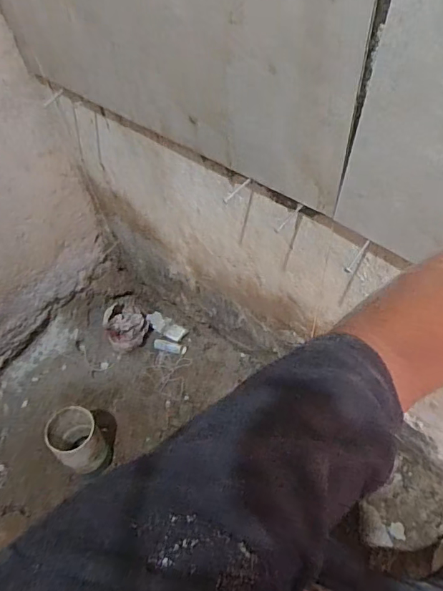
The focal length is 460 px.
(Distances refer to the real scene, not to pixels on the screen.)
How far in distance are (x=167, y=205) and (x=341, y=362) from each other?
64.1 cm

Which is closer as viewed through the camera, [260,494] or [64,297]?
[260,494]

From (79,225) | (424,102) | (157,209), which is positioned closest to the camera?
(424,102)

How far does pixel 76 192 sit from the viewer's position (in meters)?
1.04

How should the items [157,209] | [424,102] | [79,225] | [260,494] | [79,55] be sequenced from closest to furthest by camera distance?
[260,494] < [424,102] < [79,55] < [157,209] < [79,225]

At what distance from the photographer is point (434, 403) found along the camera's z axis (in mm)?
738

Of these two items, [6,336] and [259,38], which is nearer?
[259,38]

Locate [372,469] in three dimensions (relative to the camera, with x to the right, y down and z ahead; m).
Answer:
(0.081, 0.093, 0.246)

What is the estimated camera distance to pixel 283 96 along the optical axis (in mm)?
469

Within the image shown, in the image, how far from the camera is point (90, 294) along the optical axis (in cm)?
128.7

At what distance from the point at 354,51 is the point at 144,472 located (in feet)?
1.21

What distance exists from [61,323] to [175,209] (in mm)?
607

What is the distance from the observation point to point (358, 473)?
23.4 cm

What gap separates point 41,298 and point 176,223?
48.2 cm

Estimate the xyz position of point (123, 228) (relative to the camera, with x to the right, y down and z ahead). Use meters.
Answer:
(-0.234, -0.160, 1.087)

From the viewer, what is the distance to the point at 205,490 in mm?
197

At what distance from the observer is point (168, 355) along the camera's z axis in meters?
1.20

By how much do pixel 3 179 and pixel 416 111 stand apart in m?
0.78

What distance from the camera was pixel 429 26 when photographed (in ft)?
1.09

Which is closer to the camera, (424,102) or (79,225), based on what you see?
(424,102)

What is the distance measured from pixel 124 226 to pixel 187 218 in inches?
11.59

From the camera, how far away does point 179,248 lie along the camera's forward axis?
3.092 ft

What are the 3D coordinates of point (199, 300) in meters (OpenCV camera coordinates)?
(-0.053, 0.012, 1.095)
